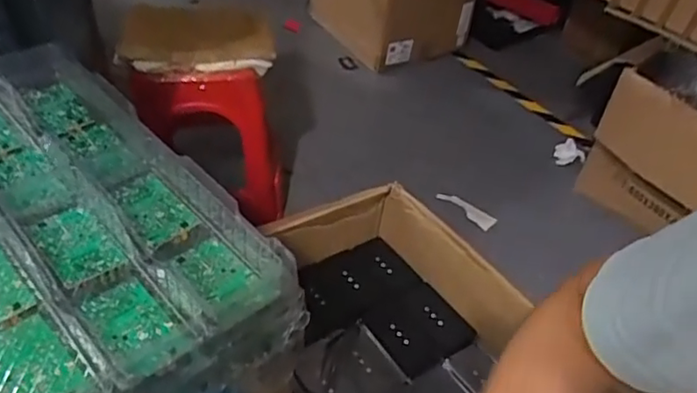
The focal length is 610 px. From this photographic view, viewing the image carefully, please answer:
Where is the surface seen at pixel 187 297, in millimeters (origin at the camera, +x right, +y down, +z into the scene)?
(-139, 88, 515)

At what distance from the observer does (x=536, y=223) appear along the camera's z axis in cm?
157.7

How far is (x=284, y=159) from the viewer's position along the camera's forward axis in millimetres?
1654

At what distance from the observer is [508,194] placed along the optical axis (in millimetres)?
1662

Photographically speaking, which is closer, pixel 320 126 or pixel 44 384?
pixel 44 384

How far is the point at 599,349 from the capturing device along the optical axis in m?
0.339

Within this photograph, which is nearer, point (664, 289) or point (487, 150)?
point (664, 289)

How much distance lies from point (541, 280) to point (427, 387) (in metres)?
0.660

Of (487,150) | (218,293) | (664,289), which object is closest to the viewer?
(664,289)

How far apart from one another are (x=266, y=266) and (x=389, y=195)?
512mm

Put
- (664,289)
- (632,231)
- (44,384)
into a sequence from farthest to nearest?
(632,231), (44,384), (664,289)

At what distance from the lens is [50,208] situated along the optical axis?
61.0cm

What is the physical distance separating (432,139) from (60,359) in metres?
1.313

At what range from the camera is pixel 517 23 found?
201.4cm

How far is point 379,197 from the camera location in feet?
3.495

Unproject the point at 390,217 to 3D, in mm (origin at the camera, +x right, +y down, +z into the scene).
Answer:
(73, 39, 1081)

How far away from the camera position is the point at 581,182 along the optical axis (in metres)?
1.568

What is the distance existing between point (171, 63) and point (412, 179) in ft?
2.393

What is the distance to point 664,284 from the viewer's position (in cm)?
28.5

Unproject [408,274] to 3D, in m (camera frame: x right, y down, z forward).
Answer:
(0.105, 0.141, 1.085)

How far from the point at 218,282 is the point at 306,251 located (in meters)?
0.530

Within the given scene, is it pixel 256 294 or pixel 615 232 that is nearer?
pixel 256 294

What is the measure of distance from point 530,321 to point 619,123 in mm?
1049
